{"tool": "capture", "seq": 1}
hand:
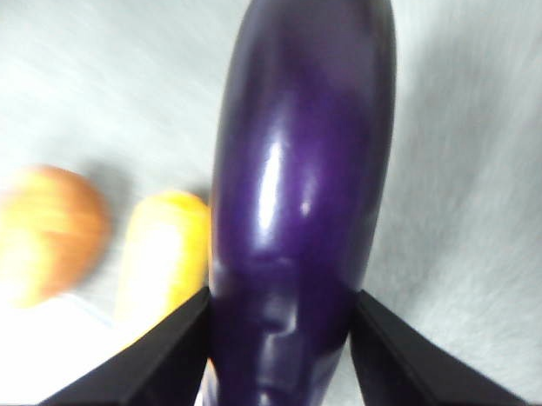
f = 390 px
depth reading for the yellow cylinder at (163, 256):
22 cm
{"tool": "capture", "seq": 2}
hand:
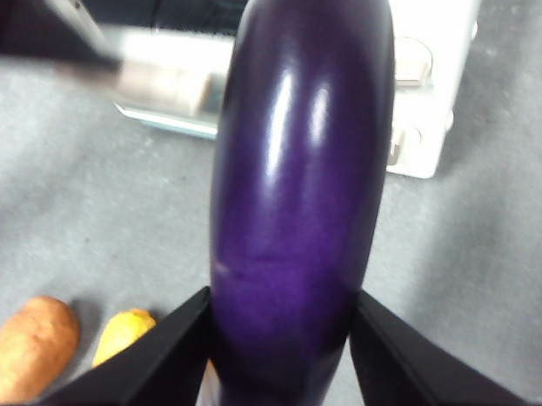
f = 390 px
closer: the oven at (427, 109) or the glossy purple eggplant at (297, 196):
the glossy purple eggplant
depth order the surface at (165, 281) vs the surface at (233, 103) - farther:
the surface at (165, 281)
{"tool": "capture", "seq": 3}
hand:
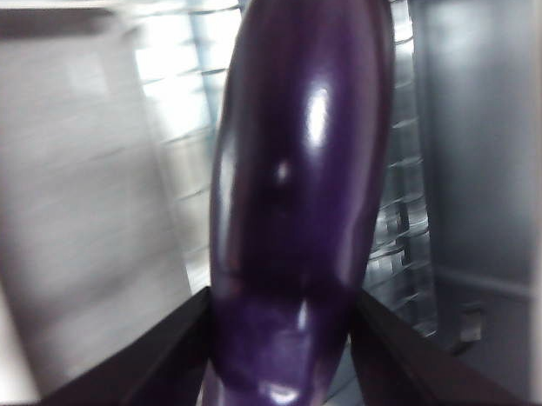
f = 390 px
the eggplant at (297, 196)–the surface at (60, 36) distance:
17 cm
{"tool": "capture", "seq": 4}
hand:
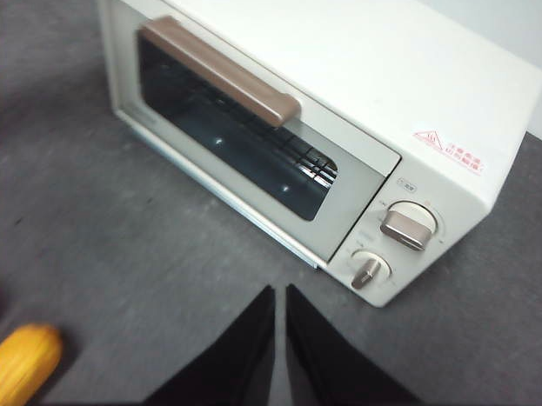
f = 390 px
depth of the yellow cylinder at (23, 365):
29 cm
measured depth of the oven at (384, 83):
29 cm
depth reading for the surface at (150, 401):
7 cm
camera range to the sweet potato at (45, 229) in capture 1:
24 cm
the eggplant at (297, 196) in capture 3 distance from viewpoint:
9 cm
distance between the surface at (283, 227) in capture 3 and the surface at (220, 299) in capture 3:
3 cm
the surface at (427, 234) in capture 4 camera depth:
27 cm
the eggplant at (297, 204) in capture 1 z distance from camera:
8 cm
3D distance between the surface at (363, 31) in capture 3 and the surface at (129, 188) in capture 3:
17 cm
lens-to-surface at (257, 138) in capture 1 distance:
8 cm
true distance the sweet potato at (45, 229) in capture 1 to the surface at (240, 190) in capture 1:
20 cm
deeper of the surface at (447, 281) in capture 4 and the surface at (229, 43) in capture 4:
the surface at (447, 281) in capture 4
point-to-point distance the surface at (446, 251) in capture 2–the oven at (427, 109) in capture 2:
13 cm
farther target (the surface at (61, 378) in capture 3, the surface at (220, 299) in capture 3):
the surface at (61, 378) in capture 3
